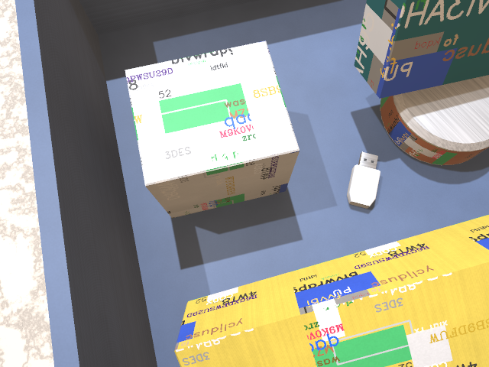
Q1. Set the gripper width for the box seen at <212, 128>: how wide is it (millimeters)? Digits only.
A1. 82

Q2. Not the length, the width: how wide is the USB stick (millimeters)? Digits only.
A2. 20

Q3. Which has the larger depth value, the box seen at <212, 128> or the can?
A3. can

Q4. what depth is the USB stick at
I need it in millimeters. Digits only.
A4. 275

